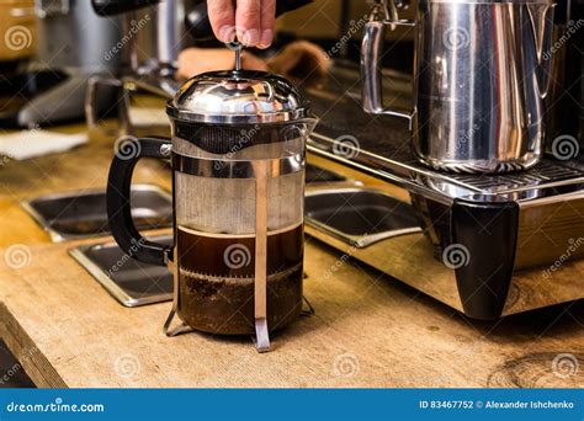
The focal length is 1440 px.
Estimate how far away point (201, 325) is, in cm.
111.6
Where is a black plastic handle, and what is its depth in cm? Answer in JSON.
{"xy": [123, 200], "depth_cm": 113.4}
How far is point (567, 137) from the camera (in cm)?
120.4
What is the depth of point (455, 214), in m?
1.081
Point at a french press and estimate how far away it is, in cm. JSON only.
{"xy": [228, 203], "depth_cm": 108.0}
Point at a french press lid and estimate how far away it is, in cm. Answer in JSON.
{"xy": [238, 99], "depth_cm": 105.2}
